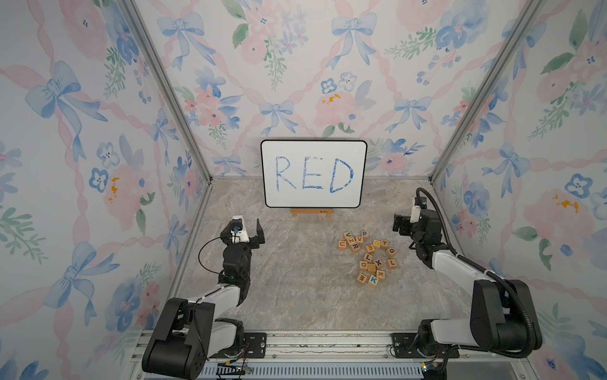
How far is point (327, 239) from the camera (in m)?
1.013
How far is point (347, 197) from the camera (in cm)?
102.3
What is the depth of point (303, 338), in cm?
78.1
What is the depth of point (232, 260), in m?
0.650
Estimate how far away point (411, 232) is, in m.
0.796
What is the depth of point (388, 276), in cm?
91.0
